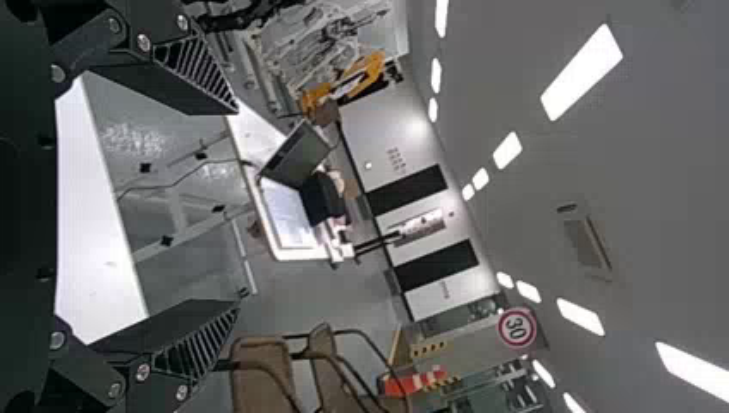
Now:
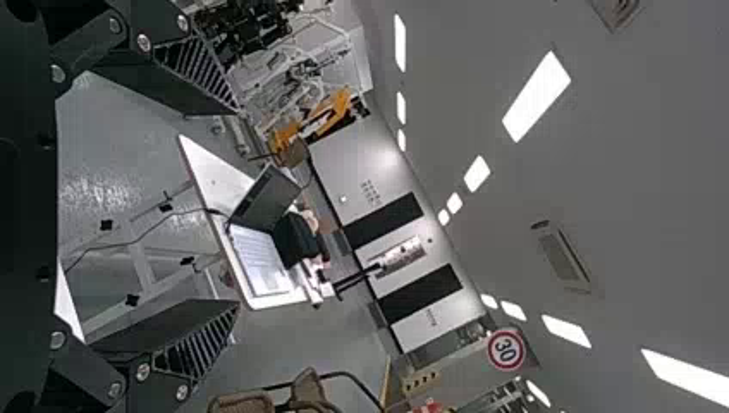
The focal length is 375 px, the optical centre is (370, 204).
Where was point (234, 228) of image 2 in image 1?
[265, 181]
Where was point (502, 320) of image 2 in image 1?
[516, 300]
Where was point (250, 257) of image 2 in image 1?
[278, 210]
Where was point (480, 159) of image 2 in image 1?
[513, 135]
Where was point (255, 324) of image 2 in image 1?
[277, 276]
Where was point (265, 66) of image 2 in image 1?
[302, 21]
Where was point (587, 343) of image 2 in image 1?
[601, 331]
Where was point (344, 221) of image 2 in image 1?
[368, 187]
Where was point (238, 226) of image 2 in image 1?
[269, 179]
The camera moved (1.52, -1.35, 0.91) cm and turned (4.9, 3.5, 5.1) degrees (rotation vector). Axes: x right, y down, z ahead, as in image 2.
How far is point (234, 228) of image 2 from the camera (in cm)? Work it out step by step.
Same point in image 1: (265, 181)
Lens distortion: small
Without the rotation = (265, 181) rotated by (-4.9, -3.5, -5.1) degrees = (240, 224)
Disparity in x = 240 − 234 = 6 px, too small to triangulate
Depth by eye ≈ 116.7 cm
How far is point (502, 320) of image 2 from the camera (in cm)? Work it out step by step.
Same point in image 1: (516, 300)
Lens distortion: small
Without the rotation = (516, 300) rotated by (-4.9, -3.5, -5.1) degrees = (503, 320)
Disparity in x = 503 − 502 = 1 px, too small to triangulate
Depth by eye ≈ 880.8 cm
